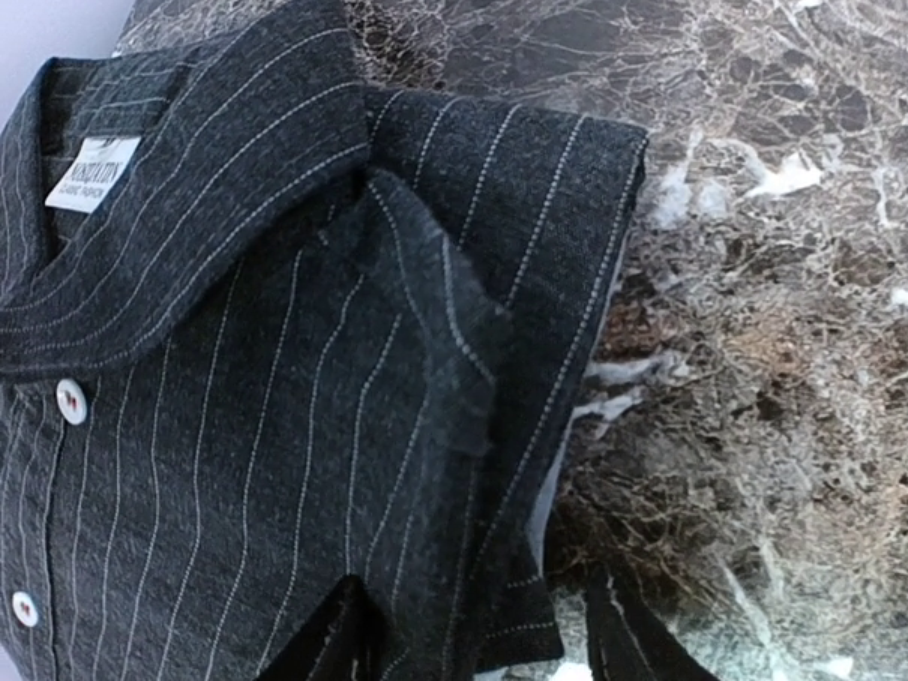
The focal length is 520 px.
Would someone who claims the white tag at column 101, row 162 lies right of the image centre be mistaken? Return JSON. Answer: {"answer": "yes"}
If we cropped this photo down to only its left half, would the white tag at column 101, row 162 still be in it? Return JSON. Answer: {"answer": "yes"}
